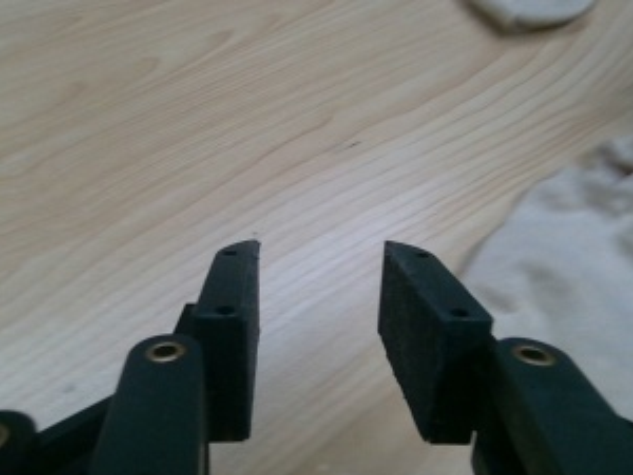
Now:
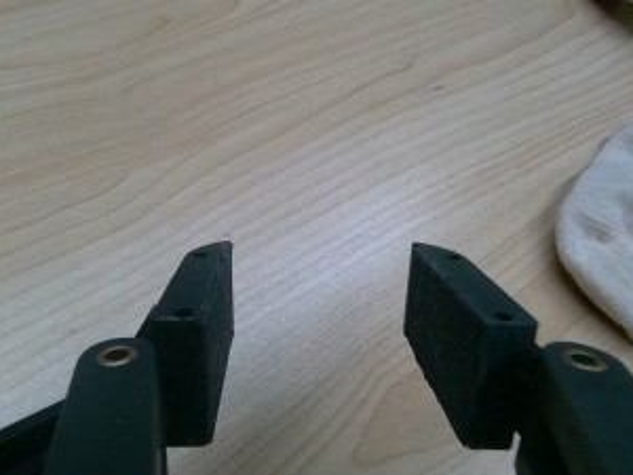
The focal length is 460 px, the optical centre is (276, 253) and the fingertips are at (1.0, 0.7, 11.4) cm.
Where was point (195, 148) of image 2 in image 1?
[96, 229]
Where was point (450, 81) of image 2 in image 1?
[366, 136]
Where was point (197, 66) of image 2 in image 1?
[108, 136]
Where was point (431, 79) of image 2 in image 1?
[347, 135]
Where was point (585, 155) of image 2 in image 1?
[500, 212]
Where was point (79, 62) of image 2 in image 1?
out of view
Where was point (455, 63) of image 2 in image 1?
[373, 116]
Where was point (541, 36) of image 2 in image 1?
[465, 81]
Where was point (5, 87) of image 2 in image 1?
out of view
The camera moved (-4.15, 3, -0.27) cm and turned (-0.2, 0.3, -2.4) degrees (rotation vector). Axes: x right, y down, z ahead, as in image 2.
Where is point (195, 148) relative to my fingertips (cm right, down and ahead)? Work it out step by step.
In image 1: (96, 229)
Lens distortion: small
With the camera's turn undone = (96, 229) rotated by (0.2, -0.3, 2.4) degrees = (94, 220)
Shift in x = 94 - 195 = -101 px
Pixels from centre = 94 - 276 = -182 px
Depth = (focal length · move right - pixels from centre · move ahead) / shift = (460 · (-4.15) - (-182) · (-0.27)) / (-101) = (-1909 - 49.14) / (-101) = -1958.14 / (-101) = 19.4 cm
Right of the camera = (x - centre x) · depth / focal length = (195 - 276) · 19.4 / 460 = -3.4 cm
Down from the camera = (y - centre y) · depth / focal length = (148 - 253) · 19.4 / 460 = -4.4 cm
Offset = (right, down, depth) - fingertips = (-3.4, -4.4, 19.4) - (1.0, 0.7, 11.4) = (-4.4, -5.1, 8.0) cm
Between the fingers? no
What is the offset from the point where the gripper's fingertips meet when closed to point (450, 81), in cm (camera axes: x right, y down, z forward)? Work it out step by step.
In image 1: (366, 136)
Lens distortion: small
With the camera's turn undone = (366, 136) rotated by (0.2, -0.3, 2.4) degrees = (368, 138)
Shift in x = 368 - 450 = -82 px
Pixels from centre = 368 - 276 = 92 px
Depth = (focal length · move right - pixels from centre · move ahead) / shift = (460 · (-4.15) - 92 · (-0.27)) / (-82) = (-1909 - (-24.84)) / (-82) = -1884.16 / (-82) = 23.0 cm
Right of the camera = (x - centre x) · depth / focal length = (450 - 276) · 23.0 / 460 = 8.7 cm
Down from the camera = (y - centre y) · depth / focal length = (81 - 253) · 23.0 / 460 = -8.6 cm
Offset = (right, down, depth) - fingertips = (8.7, -8.6, 23.0) - (1.0, 0.7, 11.4) = (7.7, -9.3, 11.6) cm
Between the fingers? no
